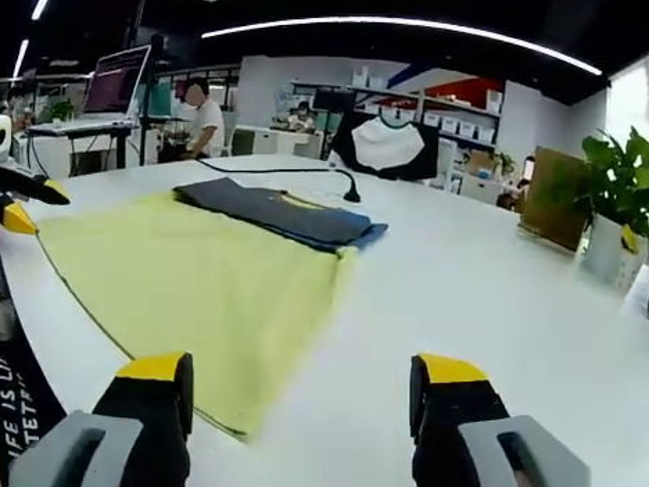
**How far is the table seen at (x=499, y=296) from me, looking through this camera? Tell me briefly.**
Close to 0.317 m.

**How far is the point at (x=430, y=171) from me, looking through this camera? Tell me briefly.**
Close to 1.111 m.

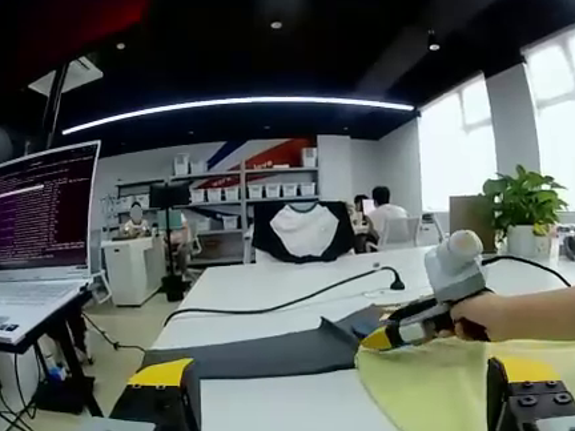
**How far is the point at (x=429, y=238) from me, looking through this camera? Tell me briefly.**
Close to 3.129 m.

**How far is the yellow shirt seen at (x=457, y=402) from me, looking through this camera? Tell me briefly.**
Close to 0.196 m.

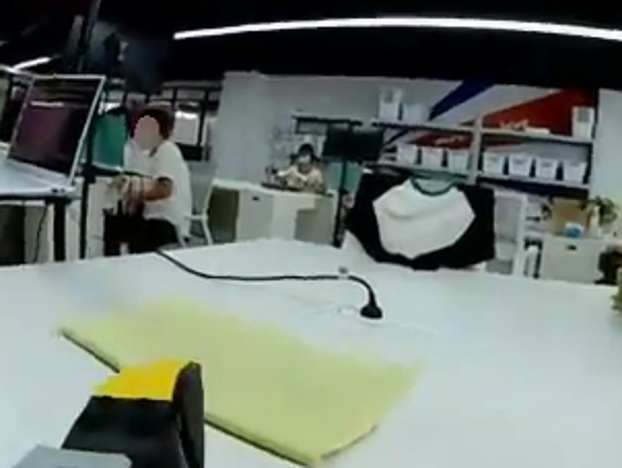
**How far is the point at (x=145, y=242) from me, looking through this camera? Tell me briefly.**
Close to 2.483 m.

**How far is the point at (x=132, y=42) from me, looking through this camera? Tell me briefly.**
Close to 2.064 m.

